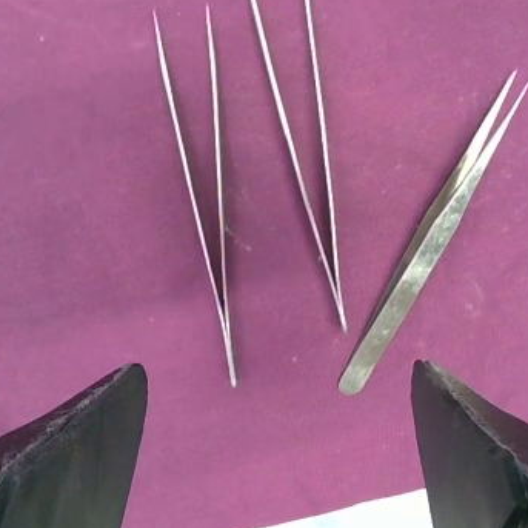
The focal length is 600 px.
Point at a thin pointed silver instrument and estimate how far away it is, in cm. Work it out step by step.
Pixel: (445, 214)
Edge pixels: (343, 392), (495, 126)
Size in the image = √((495 − 343)² + (392 − 126)²) = 306 px
Real size ≈ 11.5 cm
Distance from the camera = focal length × real size / size in the image = 600 × 11.5 / 306 = 22.5 cm
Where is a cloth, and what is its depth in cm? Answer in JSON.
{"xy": [3, 233], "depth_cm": 19.9}
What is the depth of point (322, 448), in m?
0.250
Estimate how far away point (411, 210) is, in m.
0.213
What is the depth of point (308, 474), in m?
0.255
